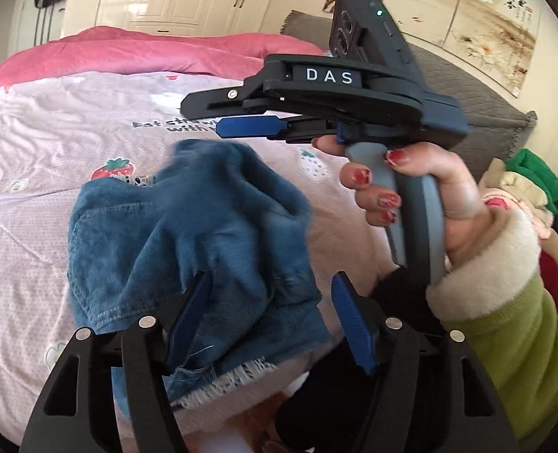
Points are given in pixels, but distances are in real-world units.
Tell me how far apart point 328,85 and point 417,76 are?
0.061 m

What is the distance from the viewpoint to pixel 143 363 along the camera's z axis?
0.050 m

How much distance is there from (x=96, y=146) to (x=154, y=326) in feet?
1.070

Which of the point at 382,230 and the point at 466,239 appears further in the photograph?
the point at 382,230

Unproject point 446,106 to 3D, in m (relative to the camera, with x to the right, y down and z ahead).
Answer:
(0.092, -0.064, 0.091)

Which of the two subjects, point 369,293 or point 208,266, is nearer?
point 208,266

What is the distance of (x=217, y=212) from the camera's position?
0.461 feet

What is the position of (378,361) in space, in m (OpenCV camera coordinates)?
(0.032, 0.043, 0.060)

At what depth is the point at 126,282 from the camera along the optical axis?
0.400 ft

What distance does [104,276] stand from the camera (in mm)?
122

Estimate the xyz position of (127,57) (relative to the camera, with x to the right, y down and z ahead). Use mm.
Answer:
(-455, -513, 457)

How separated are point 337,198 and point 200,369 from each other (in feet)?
0.915

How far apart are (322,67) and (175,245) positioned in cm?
12.6

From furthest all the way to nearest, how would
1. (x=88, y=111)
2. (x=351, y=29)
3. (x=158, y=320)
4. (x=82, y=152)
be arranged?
(x=88, y=111) → (x=82, y=152) → (x=351, y=29) → (x=158, y=320)

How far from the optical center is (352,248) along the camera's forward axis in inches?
10.79

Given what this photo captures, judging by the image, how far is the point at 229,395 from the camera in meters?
0.151

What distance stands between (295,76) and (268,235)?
92mm

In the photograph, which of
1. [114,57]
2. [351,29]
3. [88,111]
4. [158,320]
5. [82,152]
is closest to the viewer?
[158,320]

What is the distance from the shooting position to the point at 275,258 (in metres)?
0.145

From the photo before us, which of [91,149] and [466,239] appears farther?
[91,149]

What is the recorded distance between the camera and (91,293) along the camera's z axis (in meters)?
0.117

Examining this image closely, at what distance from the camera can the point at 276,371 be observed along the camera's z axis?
0.594 feet

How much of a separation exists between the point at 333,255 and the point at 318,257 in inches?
0.87
